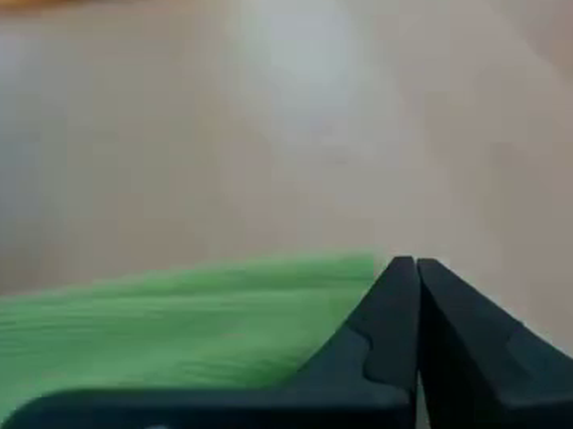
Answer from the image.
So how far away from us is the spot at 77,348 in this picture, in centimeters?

Around 12.9 cm.

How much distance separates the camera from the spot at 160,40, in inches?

8.0 in from the camera.

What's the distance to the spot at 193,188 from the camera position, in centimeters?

Roughly 15.2 cm.

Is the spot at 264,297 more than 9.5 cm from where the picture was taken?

yep

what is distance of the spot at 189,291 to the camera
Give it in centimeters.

About 12.9 cm.

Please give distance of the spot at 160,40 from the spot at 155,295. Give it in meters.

Straight line: 0.112 m.

